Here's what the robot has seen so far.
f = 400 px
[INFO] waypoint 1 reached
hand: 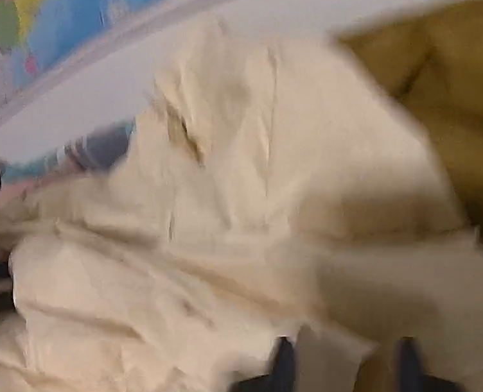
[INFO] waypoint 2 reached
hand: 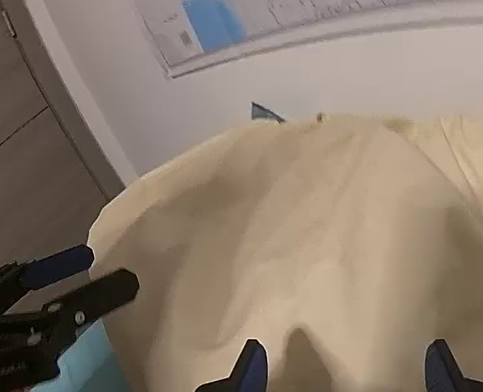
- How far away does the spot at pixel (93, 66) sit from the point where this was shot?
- 84.3 centimetres.
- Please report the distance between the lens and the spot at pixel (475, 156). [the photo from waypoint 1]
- 15.1 centimetres.
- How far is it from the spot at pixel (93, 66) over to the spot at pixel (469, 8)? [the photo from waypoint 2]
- 82.0 centimetres.
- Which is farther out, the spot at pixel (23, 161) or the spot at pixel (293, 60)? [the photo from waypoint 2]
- The spot at pixel (23, 161).
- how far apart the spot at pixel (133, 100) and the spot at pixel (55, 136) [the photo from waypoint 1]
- 19.6 centimetres.
